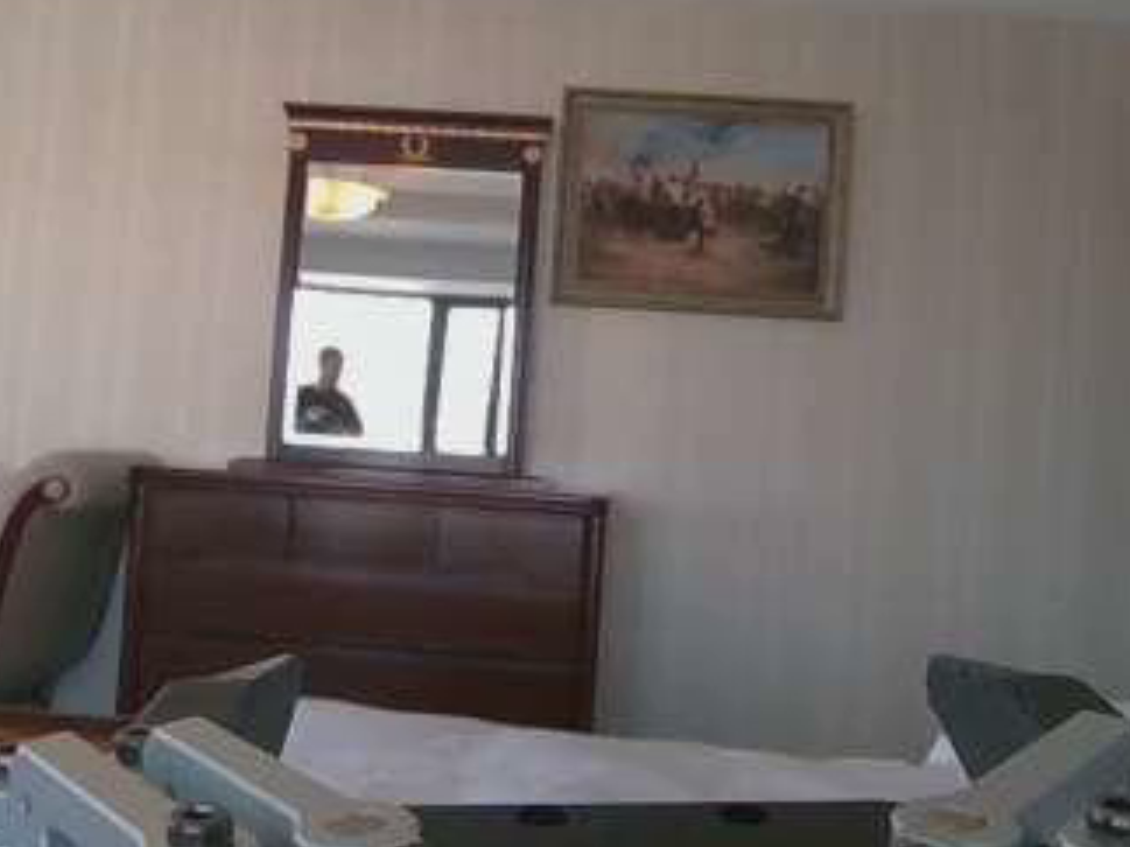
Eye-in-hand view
Tell me how wide the framed painting is. Give it in m.
=> 0.8m or so.
Report the depth value at the framed painting. Give it in m.
=> Its depth is about 3.8m.
